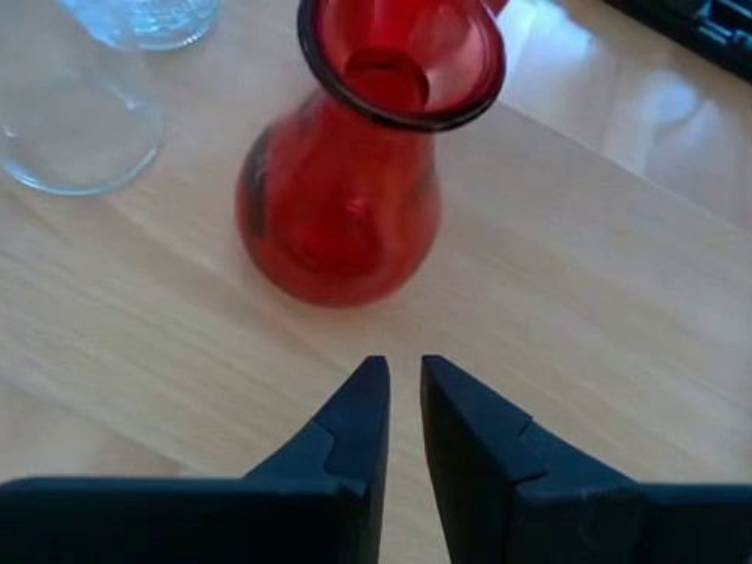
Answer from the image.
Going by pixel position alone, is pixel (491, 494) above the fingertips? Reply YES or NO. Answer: NO.
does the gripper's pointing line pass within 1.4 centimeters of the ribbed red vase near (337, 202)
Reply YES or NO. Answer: NO.
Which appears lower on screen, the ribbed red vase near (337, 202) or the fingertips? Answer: The fingertips.
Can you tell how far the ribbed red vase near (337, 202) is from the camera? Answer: 13.9 centimeters.
